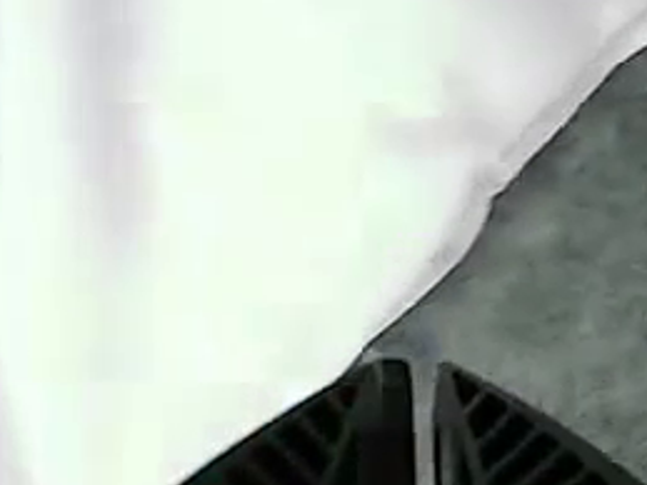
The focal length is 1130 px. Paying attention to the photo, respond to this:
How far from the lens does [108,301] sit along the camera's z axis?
0.772 feet

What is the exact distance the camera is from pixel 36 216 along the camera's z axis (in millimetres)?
232

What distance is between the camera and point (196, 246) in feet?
0.748

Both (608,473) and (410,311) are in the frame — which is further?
(410,311)

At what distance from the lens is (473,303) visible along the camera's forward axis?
0.226m

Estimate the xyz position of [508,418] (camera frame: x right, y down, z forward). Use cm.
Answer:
(2.0, 1.9, 11.9)

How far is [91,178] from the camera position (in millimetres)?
228

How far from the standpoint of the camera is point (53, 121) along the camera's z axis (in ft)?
0.740

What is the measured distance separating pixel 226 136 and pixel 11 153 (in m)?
0.043

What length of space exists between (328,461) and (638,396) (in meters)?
0.127

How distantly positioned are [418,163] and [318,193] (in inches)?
0.81

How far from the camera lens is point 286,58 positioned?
0.699 ft

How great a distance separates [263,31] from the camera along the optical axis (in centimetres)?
21.2

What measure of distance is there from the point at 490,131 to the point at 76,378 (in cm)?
10.1

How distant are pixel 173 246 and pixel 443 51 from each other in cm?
6.6

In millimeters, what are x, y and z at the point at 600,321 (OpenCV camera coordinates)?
(55, 16, 223)

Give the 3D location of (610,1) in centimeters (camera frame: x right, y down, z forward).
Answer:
(5.2, -4.4, 20.0)

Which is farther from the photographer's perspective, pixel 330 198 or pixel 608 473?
pixel 330 198

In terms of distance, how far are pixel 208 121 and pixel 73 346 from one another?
0.187ft

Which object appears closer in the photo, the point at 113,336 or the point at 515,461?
the point at 515,461

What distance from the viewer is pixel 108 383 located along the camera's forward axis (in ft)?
0.795
